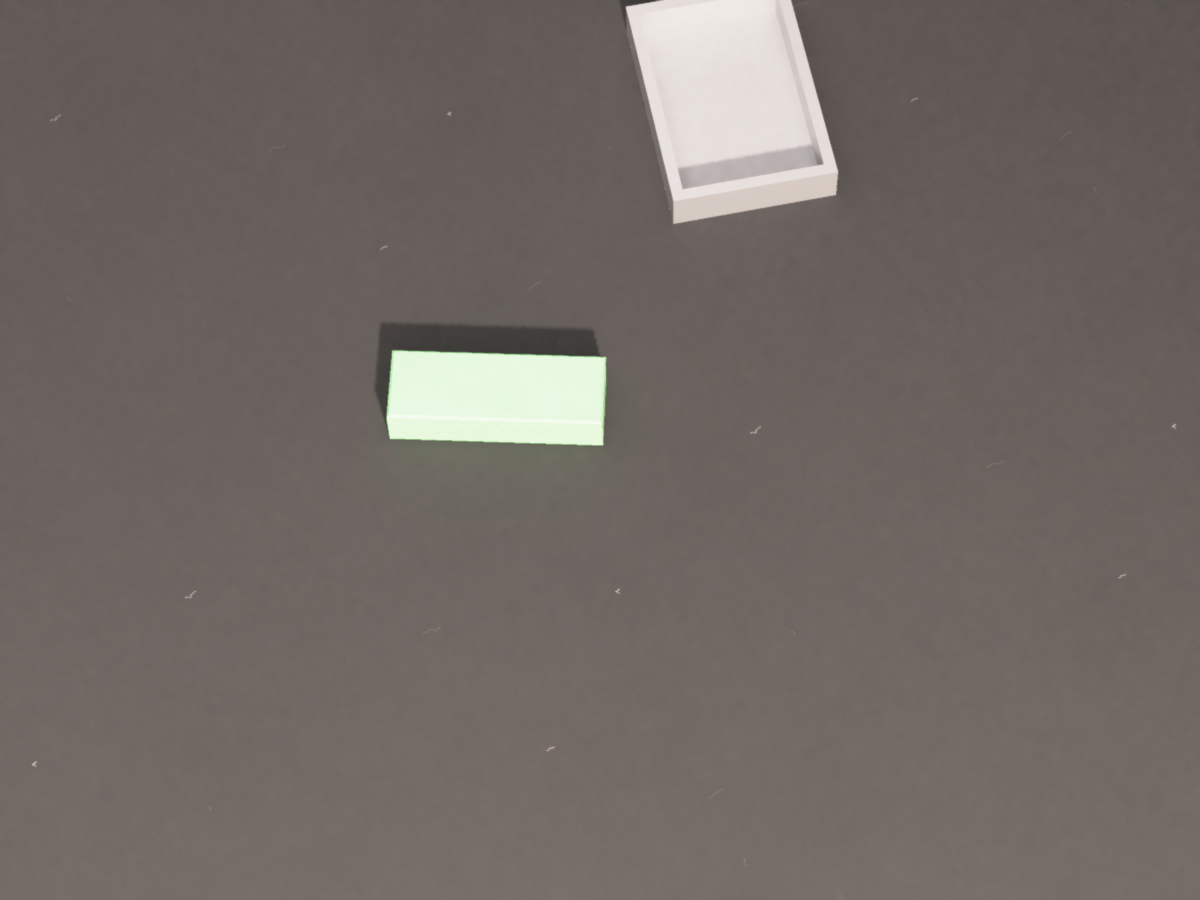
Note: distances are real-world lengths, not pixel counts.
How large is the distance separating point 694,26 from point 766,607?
257 millimetres

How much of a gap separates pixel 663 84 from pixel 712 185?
61 mm

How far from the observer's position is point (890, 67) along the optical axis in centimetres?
124.9

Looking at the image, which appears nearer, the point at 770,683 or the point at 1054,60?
the point at 770,683

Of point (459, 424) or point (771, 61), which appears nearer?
point (459, 424)

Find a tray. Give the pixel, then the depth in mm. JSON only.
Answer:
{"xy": [730, 105], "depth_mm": 1238}

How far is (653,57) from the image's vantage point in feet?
4.099

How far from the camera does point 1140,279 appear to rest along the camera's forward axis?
1202mm

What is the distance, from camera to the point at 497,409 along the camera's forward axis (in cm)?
116.0

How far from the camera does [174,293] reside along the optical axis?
3.959 feet

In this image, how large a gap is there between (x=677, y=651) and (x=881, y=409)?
126mm

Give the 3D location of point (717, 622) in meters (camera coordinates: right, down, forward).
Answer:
(0.043, 0.063, 1.139)

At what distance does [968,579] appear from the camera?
3.758 ft

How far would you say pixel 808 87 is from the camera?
48.24 inches

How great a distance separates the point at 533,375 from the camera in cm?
116.6

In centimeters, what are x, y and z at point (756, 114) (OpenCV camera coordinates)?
(6.2, -13.3, 123.6)

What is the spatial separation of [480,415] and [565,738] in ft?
0.418
